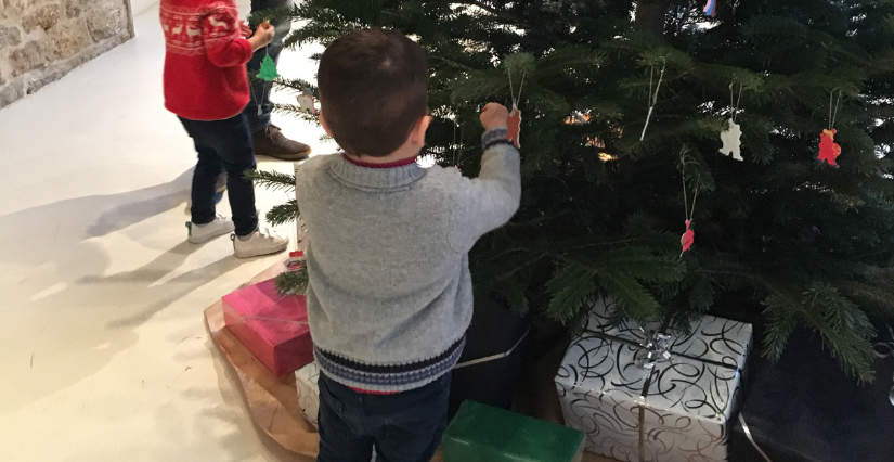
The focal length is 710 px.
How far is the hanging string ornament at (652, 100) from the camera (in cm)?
89.0
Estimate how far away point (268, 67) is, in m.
1.38
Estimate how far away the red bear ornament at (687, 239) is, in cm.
96.5
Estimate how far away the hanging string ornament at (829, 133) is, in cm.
86.1
